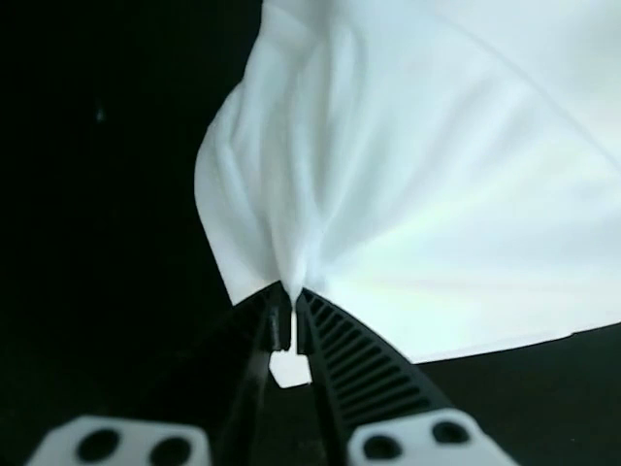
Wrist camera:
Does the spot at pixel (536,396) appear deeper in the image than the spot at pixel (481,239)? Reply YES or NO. YES
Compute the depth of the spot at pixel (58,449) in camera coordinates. roughly 0.072 metres
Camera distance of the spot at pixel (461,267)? roughly 0.145 metres
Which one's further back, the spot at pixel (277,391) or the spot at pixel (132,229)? the spot at pixel (277,391)
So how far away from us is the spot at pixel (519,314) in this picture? roughly 0.156 metres
